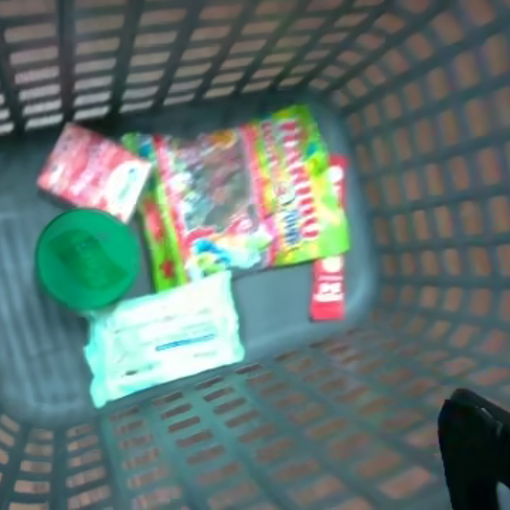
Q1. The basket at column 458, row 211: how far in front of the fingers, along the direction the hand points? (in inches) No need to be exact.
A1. 10 inches

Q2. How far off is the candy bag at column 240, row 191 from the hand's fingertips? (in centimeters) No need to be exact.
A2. 31 centimeters

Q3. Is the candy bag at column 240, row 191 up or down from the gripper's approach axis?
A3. down

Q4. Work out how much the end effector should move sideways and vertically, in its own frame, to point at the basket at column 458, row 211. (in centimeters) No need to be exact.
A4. right by 19 centimeters; down by 5 centimeters

